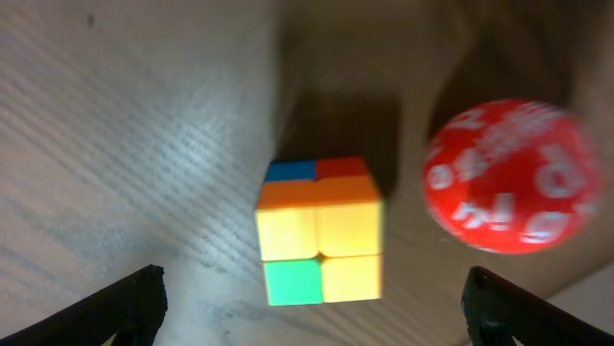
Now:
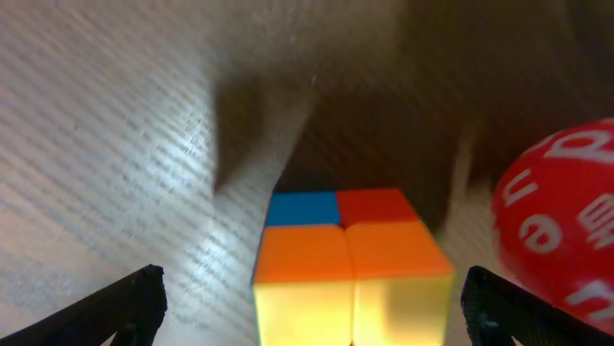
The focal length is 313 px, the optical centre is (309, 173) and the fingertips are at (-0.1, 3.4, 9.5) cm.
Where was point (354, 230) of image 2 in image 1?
[323, 181]
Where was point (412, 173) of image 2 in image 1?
[370, 147]
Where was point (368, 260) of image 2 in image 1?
[328, 196]
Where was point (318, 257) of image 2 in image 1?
[296, 195]
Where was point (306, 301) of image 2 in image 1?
[287, 220]
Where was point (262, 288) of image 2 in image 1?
[261, 213]
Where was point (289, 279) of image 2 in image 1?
[276, 207]
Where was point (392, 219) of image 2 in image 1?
[350, 174]
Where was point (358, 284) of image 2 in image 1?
[319, 208]
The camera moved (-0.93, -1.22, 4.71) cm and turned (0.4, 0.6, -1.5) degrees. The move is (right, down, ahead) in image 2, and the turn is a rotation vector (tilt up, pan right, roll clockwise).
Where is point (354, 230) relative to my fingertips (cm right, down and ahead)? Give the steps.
In image 1: (323, 181)
Lens distortion: small
Without the rotation = (323, 181) rotated by (-0.4, -0.6, 1.5) degrees = (319, 184)
Shift in y = 184 − 230 = -46 px
Pixels from centre = 184 − 173 = 11 px
Depth = (focal length × move down − pixels from centre × move ahead) ÷ shift = (313 × (-1.22) − 11 × 4.71) ÷ (-46) = (-381.86 − 51.81) ÷ (-46) = -433.67 ÷ (-46) = 9.4 cm
Right of the camera = (x − centre x) × depth ÷ focal length = (354 − 309) × 9.4 ÷ 313 = 1.4 cm
Down from the camera = (y − centre y) × depth ÷ focal length = (230 − 173) × 9.4 ÷ 313 = 1.7 cm
From the fingertips = (right, down, depth) − fingertips = (1.4, 1.7, 9.4) − (-0.1, 3.4, 9.5) = (1.5, -1.7, -0.1) cm
Would the fingertips close on that exact spot? maybe
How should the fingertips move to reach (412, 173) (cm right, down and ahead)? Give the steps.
In image 1: (370, 147)
Lens distortion: small
Without the rotation = (370, 147) rotated by (-0.4, -0.6, 1.5) degrees = (367, 151)
Shift in x = 367 − 412 = -45 px
Pixels from centre = 367 − 309 = 58 px
Depth = (focal length × move right − pixels from centre × move ahead) ÷ shift = (313 × (-0.93) − 58 × 4.71) ÷ (-45) = (-291.09 − 273.18) ÷ (-45) = -564.27 ÷ (-45) = 12.5 cm
Right of the camera = (x − centre x) × depth ÷ focal length = (412 − 309) × 12.5 ÷ 313 = 4.1 cm
Down from the camera = (y − centre y) × depth ÷ focal length = (173 − 173) × 12.5 ÷ 313 = 0.0 cm
From the fingertips = (right, down, depth) − fingertips = (4.1, 0.0, 12.5) − (-0.1, 3.4, 9.5) = (4.2, -3.4, 3.0) cm
Would the fingertips close on that exact spot? no
